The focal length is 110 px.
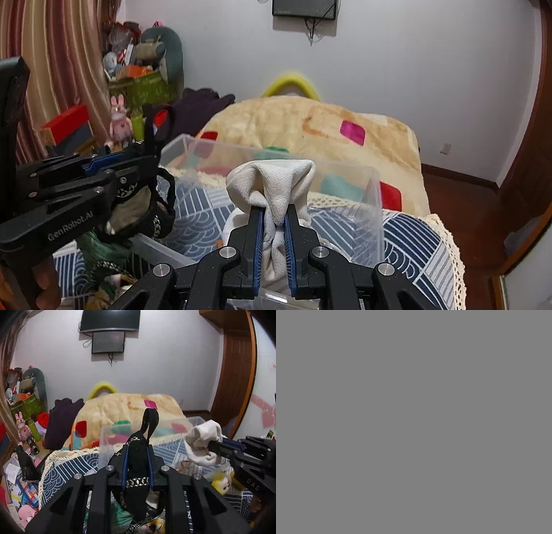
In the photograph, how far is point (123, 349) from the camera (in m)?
1.056

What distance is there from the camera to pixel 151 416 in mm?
126

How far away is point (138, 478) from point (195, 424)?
255mm

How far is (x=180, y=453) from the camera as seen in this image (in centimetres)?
24.6

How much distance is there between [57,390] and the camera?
1132 millimetres

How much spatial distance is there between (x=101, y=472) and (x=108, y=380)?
1409 mm

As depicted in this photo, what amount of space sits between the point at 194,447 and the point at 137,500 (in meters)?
0.116

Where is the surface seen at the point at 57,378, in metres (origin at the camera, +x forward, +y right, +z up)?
(1.051, -1.098, 0.582)

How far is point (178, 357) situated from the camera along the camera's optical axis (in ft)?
4.324

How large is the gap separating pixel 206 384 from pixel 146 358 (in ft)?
4.397

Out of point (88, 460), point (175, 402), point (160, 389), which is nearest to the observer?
point (88, 460)

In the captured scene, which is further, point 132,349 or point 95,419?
point 132,349

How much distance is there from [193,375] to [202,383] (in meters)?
0.310

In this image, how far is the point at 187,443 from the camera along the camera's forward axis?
0.152 metres

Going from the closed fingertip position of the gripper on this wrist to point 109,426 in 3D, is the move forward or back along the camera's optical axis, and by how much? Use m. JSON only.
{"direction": "forward", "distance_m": 0.090}

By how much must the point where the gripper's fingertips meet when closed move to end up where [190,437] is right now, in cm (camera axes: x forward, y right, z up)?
(1.4, 7.9, 1.0)

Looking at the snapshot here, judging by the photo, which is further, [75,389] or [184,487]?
[75,389]

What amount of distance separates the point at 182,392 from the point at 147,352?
90.8cm

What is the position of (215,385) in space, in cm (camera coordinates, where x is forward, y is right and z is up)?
(172.2, 166.9, 78.0)

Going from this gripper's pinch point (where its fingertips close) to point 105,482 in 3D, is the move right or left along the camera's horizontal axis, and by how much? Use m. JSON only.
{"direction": "left", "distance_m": 0.023}

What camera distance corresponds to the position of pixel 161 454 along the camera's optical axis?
24.5 centimetres

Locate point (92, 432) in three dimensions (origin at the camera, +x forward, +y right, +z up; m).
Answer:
(0.493, -0.227, -0.055)

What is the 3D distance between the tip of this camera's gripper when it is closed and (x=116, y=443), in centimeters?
13.3

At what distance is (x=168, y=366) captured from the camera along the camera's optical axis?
54.24 inches

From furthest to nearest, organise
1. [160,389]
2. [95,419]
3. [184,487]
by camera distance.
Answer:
[160,389]
[95,419]
[184,487]

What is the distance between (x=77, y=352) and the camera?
0.968m

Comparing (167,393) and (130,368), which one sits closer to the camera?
(130,368)
